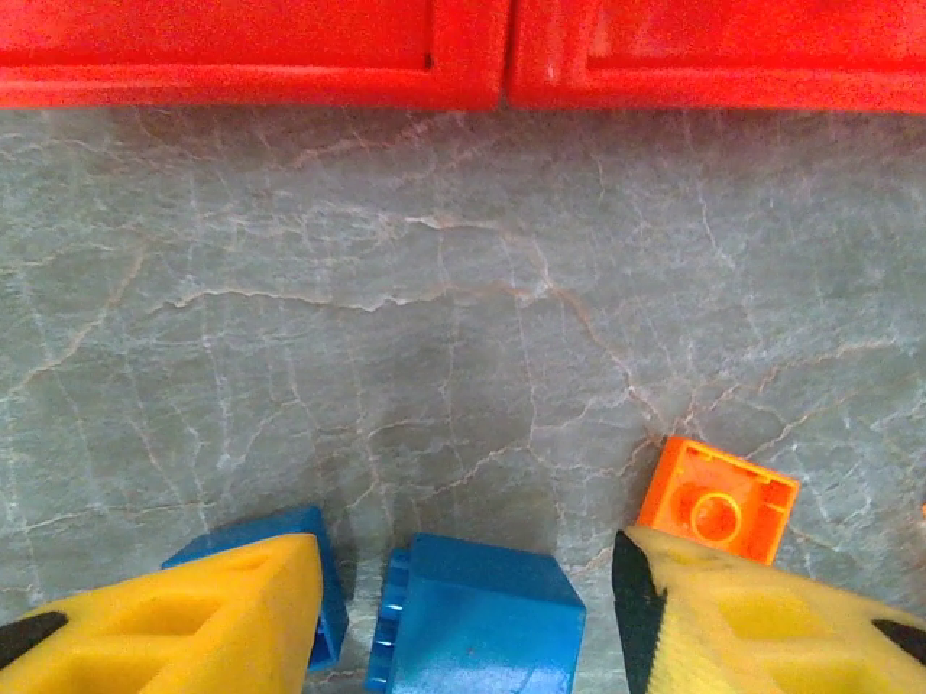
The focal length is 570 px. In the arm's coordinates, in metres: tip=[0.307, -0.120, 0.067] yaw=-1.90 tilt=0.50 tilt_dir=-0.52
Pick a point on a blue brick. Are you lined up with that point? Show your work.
Blue brick: at (485, 607)
Going straight down, the gripper lands at: (444, 490)
Error right in the image ≈ 0.006 m
Error up in the image ≈ -0.018 m
Image right, in the arm's axes = (cos(yaw), sin(yaw)) = (cos(-1.90), sin(-1.90)) = (-0.323, -0.946)
Image up, in the arm's axes = (-sin(yaw), cos(yaw)) = (0.946, -0.323)
Move = error right × image right + error up × image up = 0.006 × (-0.323, -0.946) + (-0.018) × (0.946, -0.323) = (-0.019, 0.000) m
Target = tip + move = (0.307, -0.120) + (-0.019, 0.000) = (0.288, -0.120) m
Distance to move = √((-0.019)² + 0.000²) = 0.019 m
Lined up (within 0.02 m)? 0.019 < 0.02, so yes
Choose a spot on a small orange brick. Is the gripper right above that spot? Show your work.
Small orange brick: at (719, 500)
Going straight down, the gripper lands at: (444, 490)
Error right in the image ≈ 0.068 m
Error up in the image ≈ -0.002 m
Image right, in the arm's axes = (cos(yaw), sin(yaw)) = (cos(-1.90), sin(-1.90)) = (-0.323, -0.946)
Image up, in the arm's axes = (-sin(yaw), cos(yaw)) = (0.946, -0.323)
Move = error right × image right + error up × image up = 0.068 × (-0.323, -0.946) + (-0.002) × (0.946, -0.323) = (-0.024, -0.064) m
Target = tip + move = (0.307, -0.120) + (-0.024, -0.064) = (0.283, -0.184) m
Distance to move = √((-0.024)² + (-0.064)²) = 0.068 m
Lined up (within 0.02 m)? 0.068 ≥ 0.02, so no
